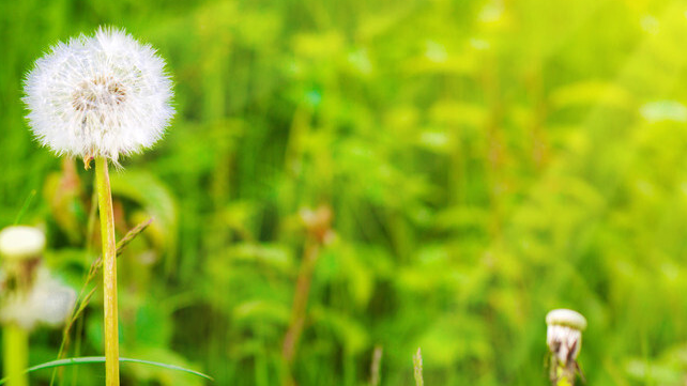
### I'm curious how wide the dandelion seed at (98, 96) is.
About 1.9 inches.

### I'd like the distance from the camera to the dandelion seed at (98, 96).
About 8.8 inches.

